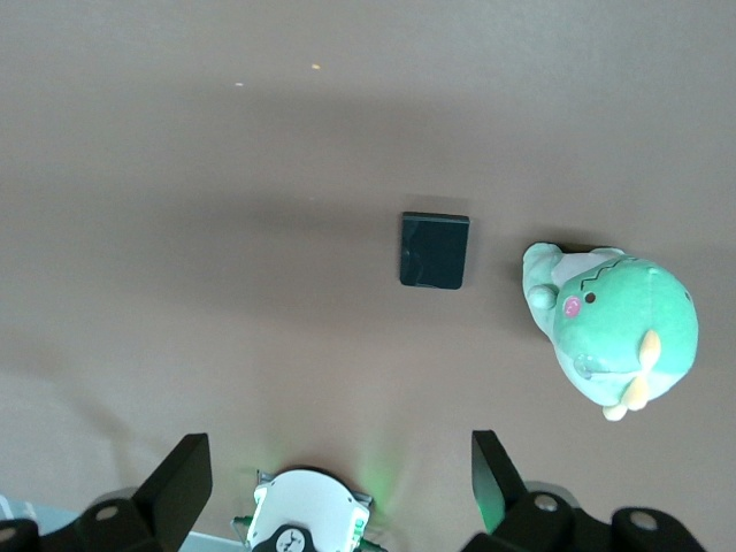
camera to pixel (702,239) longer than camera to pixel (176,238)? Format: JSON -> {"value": false}
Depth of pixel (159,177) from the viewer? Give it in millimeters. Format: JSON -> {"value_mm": 514}
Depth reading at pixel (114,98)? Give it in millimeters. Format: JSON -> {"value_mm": 482}
